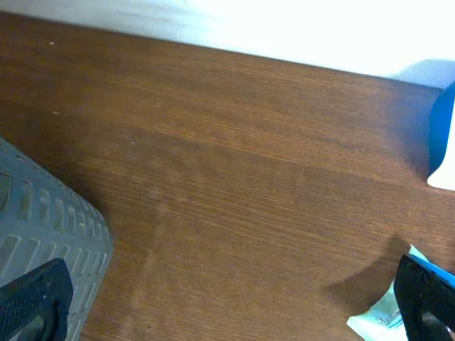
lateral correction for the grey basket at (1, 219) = left
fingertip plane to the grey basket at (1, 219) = 0.08m
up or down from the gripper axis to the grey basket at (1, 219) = down
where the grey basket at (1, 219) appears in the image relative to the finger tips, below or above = above
